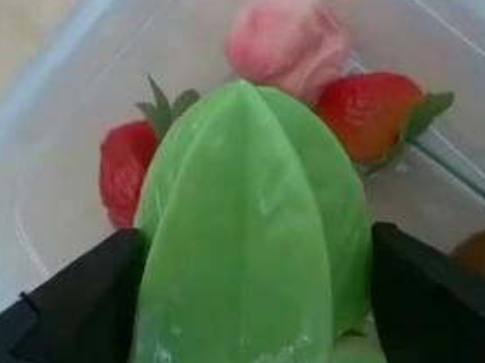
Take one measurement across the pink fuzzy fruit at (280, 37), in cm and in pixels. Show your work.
Real size ≈ 3.1 cm
Endpoints: (247, 4), (327, 84)
Size in the image = √((327 - 247)² + (84 - 4)²) = 113 px
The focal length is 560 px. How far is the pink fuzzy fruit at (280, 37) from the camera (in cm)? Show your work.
Depth = focal length × real size / size in the image = 560 × 3.1 / 113 = 15.4 cm
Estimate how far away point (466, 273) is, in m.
0.082
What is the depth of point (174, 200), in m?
0.092
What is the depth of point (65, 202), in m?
0.185
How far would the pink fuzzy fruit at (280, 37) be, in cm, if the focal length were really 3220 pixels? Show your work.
Depth = focal length × real size / size in the image = 3220 × 3.1 / 113 = 88.3 cm
